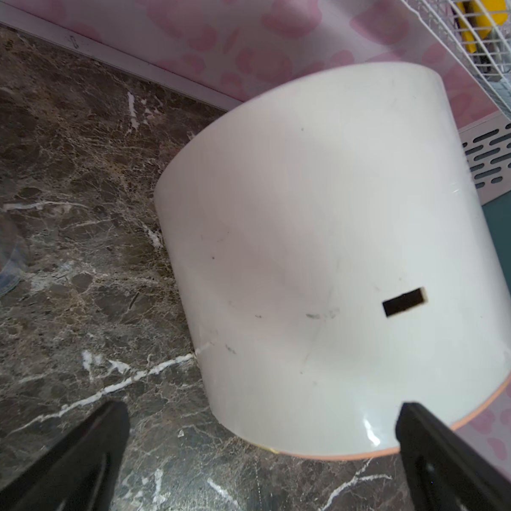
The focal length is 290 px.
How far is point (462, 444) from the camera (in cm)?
7.6
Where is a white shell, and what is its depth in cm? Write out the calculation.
Position in the image: (327, 265)
Edges: (276, 88), (393, 452)
Size in the image = √((393 − 276)² + (452 − 88)²) = 382 px
Real size ≈ 17.3 cm
Distance = focal length × real size / size in the image = 290 × 17.3 / 382 = 13.1 cm
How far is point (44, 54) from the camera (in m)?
0.279
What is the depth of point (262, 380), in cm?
15.6
